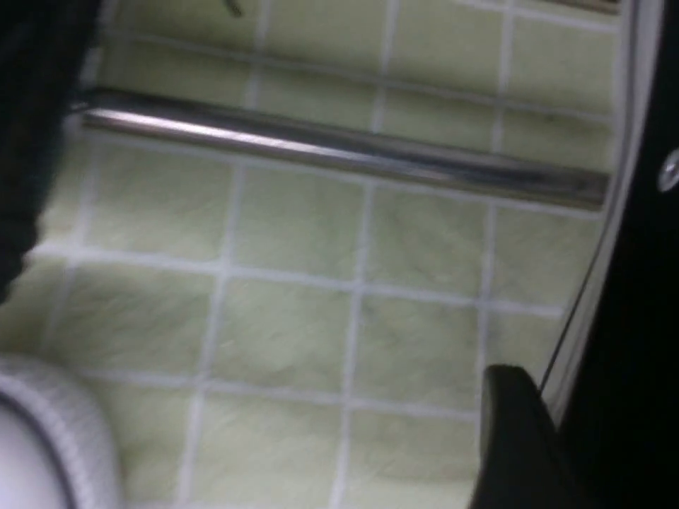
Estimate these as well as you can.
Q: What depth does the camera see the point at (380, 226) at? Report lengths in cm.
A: 23.1 cm
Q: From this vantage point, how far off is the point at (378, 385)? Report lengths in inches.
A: 8.7 in
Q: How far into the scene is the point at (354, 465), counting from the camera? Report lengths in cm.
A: 21.4 cm
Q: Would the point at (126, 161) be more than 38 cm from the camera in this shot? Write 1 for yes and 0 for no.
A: 0
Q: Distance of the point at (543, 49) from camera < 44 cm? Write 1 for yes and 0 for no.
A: 1
